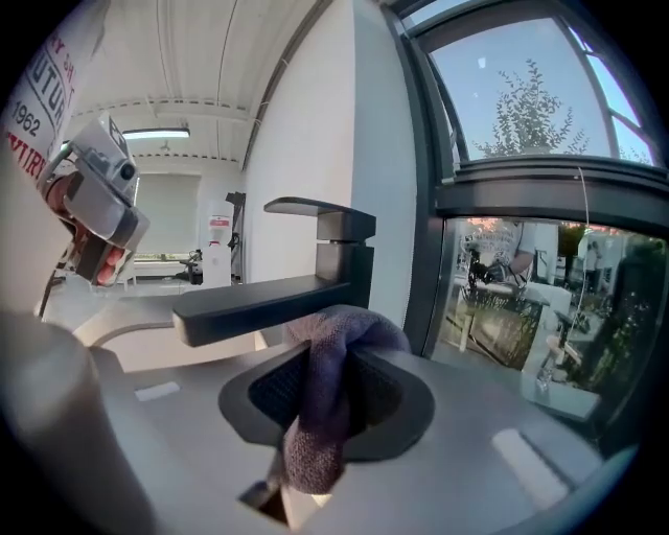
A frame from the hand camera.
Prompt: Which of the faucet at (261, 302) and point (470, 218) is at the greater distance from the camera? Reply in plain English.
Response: Between the faucet at (261, 302) and point (470, 218), the more distant from the lens is point (470, 218).

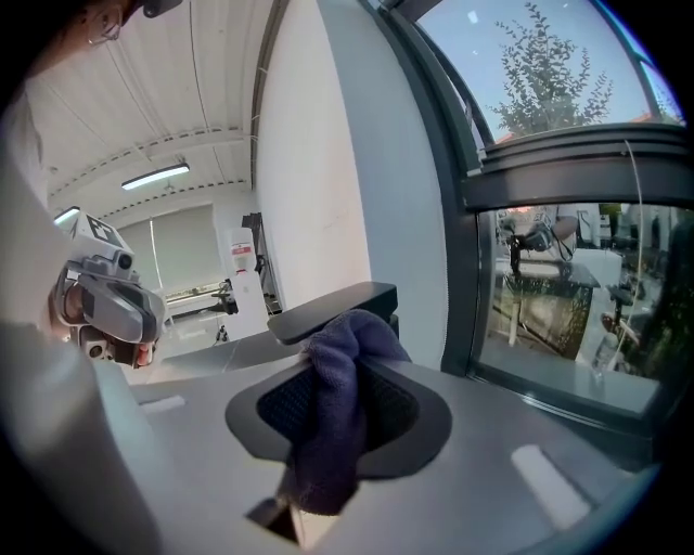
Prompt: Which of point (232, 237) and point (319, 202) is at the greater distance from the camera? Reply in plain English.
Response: Between point (232, 237) and point (319, 202), the more distant from the lens is point (232, 237).

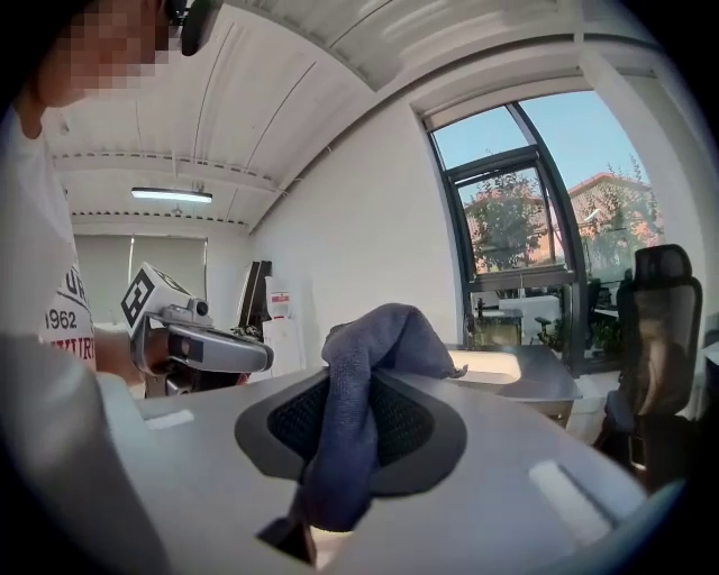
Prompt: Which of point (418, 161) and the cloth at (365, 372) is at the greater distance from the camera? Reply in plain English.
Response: Between point (418, 161) and the cloth at (365, 372), the more distant from the lens is point (418, 161).

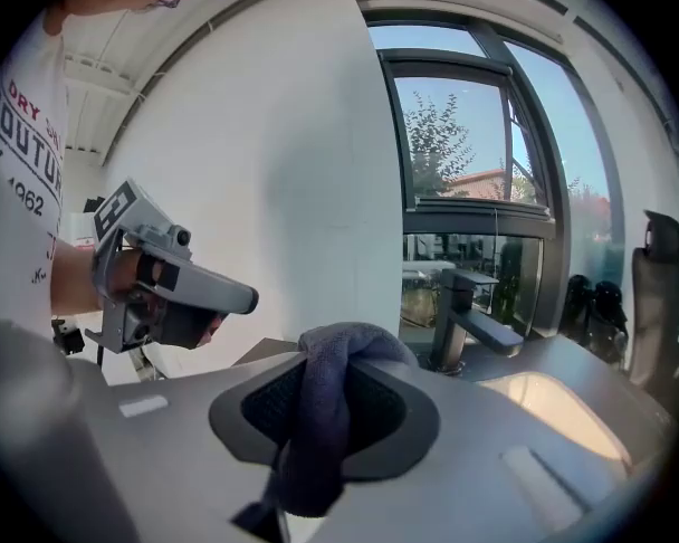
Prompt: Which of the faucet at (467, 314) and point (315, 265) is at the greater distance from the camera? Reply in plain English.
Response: Between the faucet at (467, 314) and point (315, 265), the more distant from the lens is point (315, 265).

